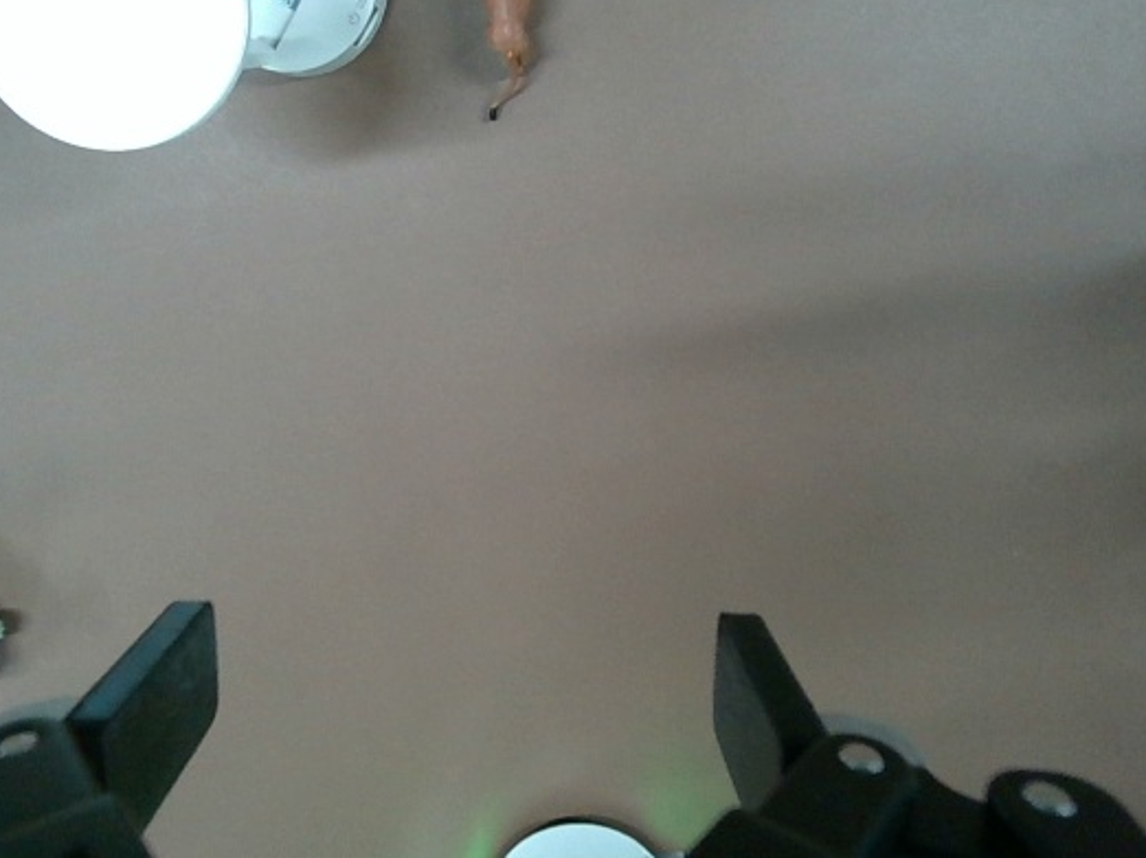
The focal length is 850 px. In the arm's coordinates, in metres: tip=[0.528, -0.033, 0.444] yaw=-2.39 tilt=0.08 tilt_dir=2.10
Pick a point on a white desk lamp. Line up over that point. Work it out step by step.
White desk lamp: pixel (115, 1)
Where the gripper would land: (518, 321)
Gap right in the image ≈ -0.162 m
Gap up in the image ≈ 0.172 m
Image right, in the arm's axes = (cos(yaw), sin(yaw)) = (cos(-2.39), sin(-2.39)) = (-0.731, -0.683)
Image up, in the arm's axes = (-sin(yaw), cos(yaw)) = (0.683, -0.731)
Move = gap right * image right + gap up * image up = -0.162 * (-0.731, -0.683) + 0.172 * (0.683, -0.731) = (0.236, -0.015) m
New position = tip + move = (0.528, -0.033) + (0.236, -0.015) = (0.764, -0.048) m
Length of the move = sqrt(0.236^2 + (-0.015)^2) = 0.236 m
Lined up before moving (within 0.02 m)? 0.236 >= 0.02, so no
